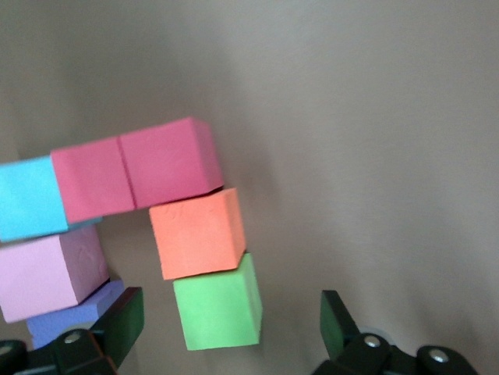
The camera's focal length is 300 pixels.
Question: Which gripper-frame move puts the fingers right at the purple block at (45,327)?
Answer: Left 0.160 metres, down 0.058 metres, forward 0.078 metres

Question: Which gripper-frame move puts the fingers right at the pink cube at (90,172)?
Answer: Left 0.117 metres, up 0.070 metres, forward 0.078 metres

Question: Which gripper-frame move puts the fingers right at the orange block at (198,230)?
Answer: Left 0.031 metres, up 0.025 metres, forward 0.073 metres

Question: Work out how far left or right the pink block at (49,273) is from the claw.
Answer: Left 0.155 metres

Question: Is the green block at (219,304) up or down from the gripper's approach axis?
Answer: Down

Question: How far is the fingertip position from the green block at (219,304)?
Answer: Approx. 0.079 metres

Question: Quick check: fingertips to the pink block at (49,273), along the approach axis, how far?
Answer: Approx. 0.079 metres

